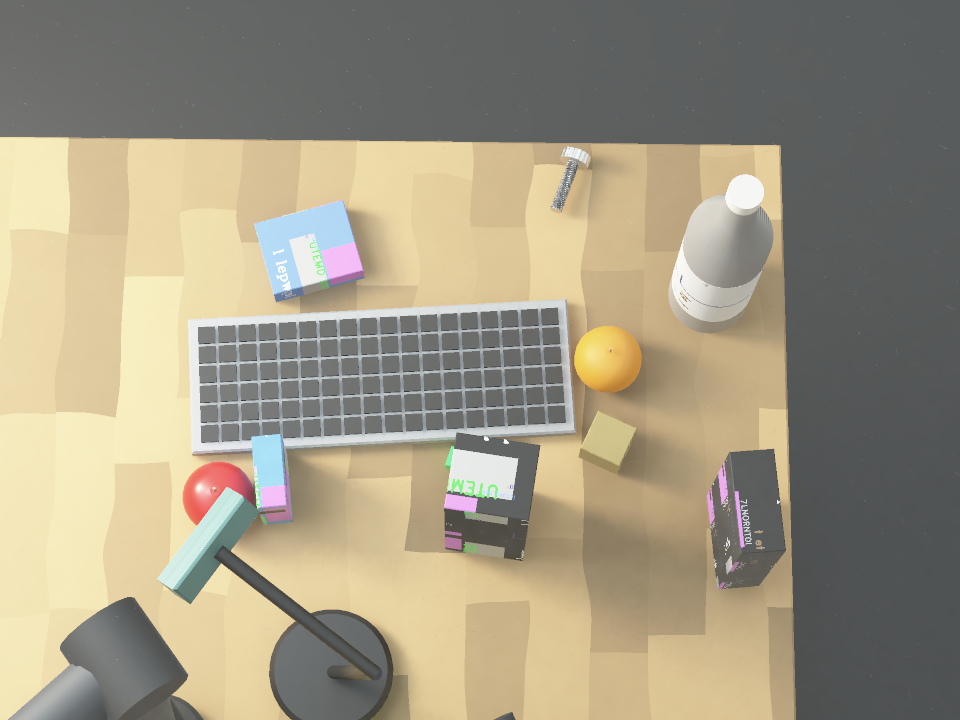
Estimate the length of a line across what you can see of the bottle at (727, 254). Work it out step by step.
Physical span: about 7.3 cm
Edges: (683, 240), (763, 266)
Span in pixels = sqrt((763 - 683)^2 + (266 - 240)^2) = 84 px
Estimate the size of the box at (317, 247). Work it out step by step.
Physical span: about 8.6 cm
Edges: (265, 262), (353, 238)
Span in pixels = sqrt((353 - 265)^2 + (262 - 238)^2) = 91 px
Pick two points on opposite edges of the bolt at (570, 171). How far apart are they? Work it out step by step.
Physical span: about 6.3 cm
Edges: (557, 212), (578, 149)
Span in pixels = sqrt((578 - 557)^2 + (212 - 149)^2) = 66 px
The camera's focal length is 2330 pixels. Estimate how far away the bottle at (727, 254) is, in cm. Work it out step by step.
Distance = focal length * physical span / span in pixels = 2330 * 7.3 / 84 = 202.5 cm
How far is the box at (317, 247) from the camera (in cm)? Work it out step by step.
Distance = focal length * physical span / span in pixels = 2330 * 8.6 / 91 = 220.2 cm
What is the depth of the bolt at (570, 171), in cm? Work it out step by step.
Distance = focal length * physical span / span in pixels = 2330 * 6.3 / 66 = 222.4 cm
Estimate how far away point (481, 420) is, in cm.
216.7
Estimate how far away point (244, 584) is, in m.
2.142
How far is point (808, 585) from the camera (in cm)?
287.4
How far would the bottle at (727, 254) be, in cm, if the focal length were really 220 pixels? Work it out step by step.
Distance = focal length * physical span / span in pixels = 220 * 7.3 / 84 = 19.1 cm
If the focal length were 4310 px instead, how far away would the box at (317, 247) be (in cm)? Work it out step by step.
Distance = focal length * physical span / span in pixels = 4310 * 8.6 / 91 = 407.3 cm
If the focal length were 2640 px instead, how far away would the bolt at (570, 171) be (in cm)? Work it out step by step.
Distance = focal length * physical span / span in pixels = 2640 * 6.3 / 66 = 252.0 cm
